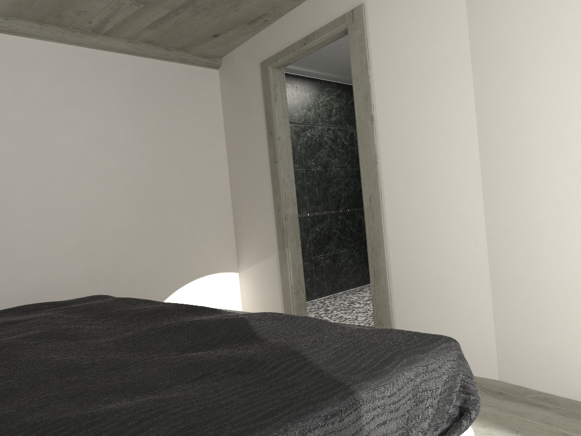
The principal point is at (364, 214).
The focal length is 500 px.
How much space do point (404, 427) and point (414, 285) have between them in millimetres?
2312

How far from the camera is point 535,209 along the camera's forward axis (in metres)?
2.70

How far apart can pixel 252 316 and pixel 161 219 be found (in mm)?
3438

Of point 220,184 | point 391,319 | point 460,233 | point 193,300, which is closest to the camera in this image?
point 460,233

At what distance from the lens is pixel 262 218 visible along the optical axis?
4.81m

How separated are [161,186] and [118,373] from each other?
3827 millimetres

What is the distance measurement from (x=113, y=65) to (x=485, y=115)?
342 cm

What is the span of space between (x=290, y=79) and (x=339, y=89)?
34.7 inches

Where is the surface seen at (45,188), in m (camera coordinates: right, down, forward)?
(-2.56, -0.21, 3.98)

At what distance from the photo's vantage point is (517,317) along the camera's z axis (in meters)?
2.85

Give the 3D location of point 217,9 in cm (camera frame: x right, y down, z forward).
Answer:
(-118, -164, 397)

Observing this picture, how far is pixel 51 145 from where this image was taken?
4.03m

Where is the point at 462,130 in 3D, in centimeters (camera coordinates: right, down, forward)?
(60, -51, 301)

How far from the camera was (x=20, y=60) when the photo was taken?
12.8 feet

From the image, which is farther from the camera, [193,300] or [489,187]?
[193,300]

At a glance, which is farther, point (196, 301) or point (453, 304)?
point (196, 301)

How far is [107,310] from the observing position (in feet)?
6.94

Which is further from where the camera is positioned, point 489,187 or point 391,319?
point 391,319

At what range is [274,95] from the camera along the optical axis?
4.45 metres

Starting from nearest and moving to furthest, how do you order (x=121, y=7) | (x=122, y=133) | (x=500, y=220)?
1. (x=500, y=220)
2. (x=121, y=7)
3. (x=122, y=133)

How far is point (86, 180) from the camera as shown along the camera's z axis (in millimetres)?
4217

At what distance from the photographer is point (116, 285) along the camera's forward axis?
4354 millimetres

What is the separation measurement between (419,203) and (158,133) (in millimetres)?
2841
